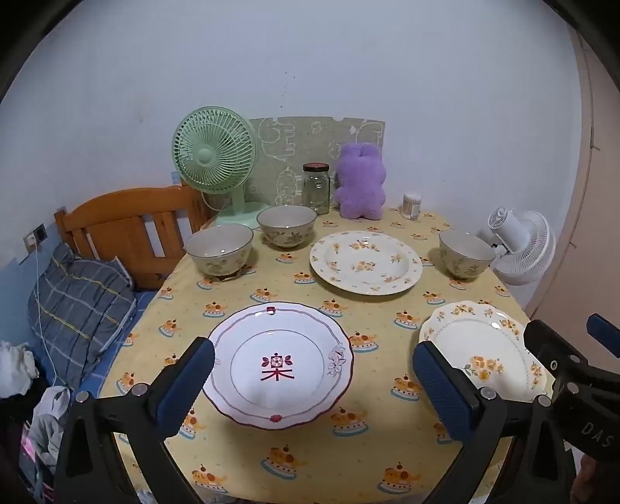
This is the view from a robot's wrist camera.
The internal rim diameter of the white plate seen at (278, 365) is 16.0 centimeters.
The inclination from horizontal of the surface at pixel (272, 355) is 2 degrees.
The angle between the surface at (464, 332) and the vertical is 73 degrees.
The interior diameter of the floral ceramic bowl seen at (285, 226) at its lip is 11.4 centimeters.
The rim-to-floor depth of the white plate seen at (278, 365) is 2.7 centimeters.
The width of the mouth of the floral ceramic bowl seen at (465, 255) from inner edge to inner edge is 11.7 centimeters.
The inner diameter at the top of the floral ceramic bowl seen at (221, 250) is 11.6 centimeters.
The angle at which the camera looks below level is 31 degrees.
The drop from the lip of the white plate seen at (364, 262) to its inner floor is 2.8 centimeters.
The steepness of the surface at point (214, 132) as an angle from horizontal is 84 degrees.
